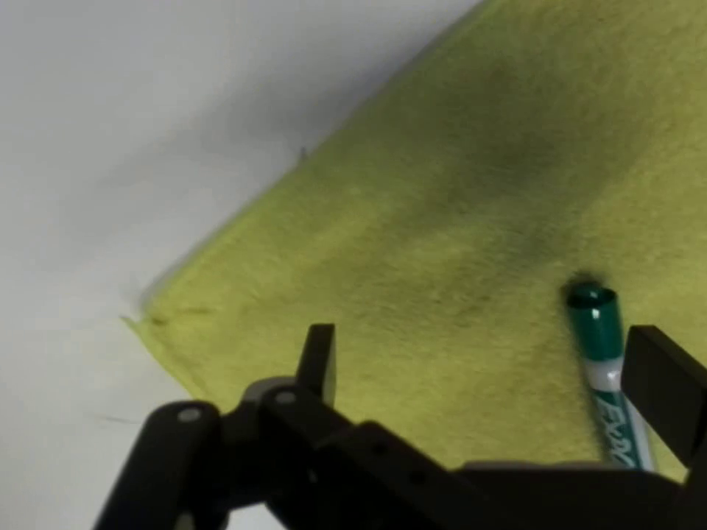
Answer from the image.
(1) Compute the norm of the vector from the marker seen at (605, 375) to the spot at pixel (247, 288). Report lengths in m.
Solution: 0.142
(2) What's the depth to the marker seen at (605, 375)? Report lengths in m.
Solution: 0.202
(3) Could you estimate how far the spot at pixel (369, 259) is from the camera? Report lengths in m.
Solution: 0.209
